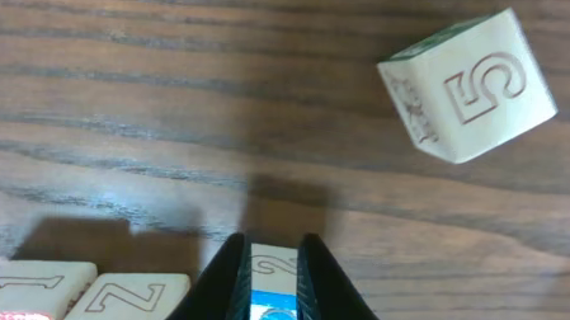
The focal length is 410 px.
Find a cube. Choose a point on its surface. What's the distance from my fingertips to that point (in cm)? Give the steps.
Where the fingertips would meet: pixel (266, 255), depth ~ 9.5 cm
Cube: pixel (466, 85), depth ~ 10.2 cm
Ahead = object depth - fingertip depth = 10.2 - 9.5 = 0.7 cm
Right of the fingertips ~ 5.0 cm
Down from the fingertips ~ -4.0 cm
Straight-line distance = sqrt(ahead**2 + right**2 + down**2) = sqrt(0.7**2 + 5.0**2 + (-4.0)**2) = 6.4 cm
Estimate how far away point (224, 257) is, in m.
0.08
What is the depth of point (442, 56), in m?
0.10
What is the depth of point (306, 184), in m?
0.13
